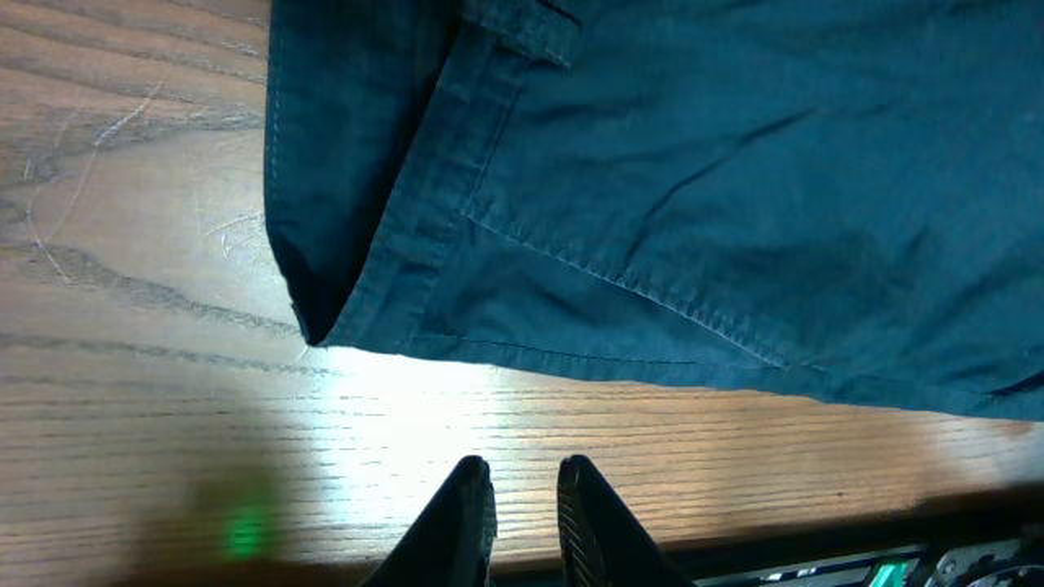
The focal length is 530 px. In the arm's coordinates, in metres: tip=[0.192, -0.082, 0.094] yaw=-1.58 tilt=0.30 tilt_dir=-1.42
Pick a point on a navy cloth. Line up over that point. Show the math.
Navy cloth: pixel (672, 193)
Spot straight below the gripper: (444, 293)
Offset right in the picture ≈ 0.083 m
Offset up in the picture ≈ 0.028 m
Picture right, in the arm's axes = (cos(yaw), sin(yaw)) = (cos(-1.58), sin(-1.58)) = (-0.009, -1.000)
Picture up, in the arm's axes = (-sin(yaw), cos(yaw)) = (1.000, -0.009)
Move = offset right × picture right + offset up × picture up = 0.083 × (-0.009, -1.000) + 0.028 × (1.000, -0.009) = (0.027, -0.083) m
Goal = tip + move = (0.192, -0.082) + (0.027, -0.083) = (0.219, -0.165) m
Length of the move = √(0.027² + (-0.083)²) = 0.087 m
Lined up before the move (within 0.02 m)? 0.087 ≥ 0.02, so no
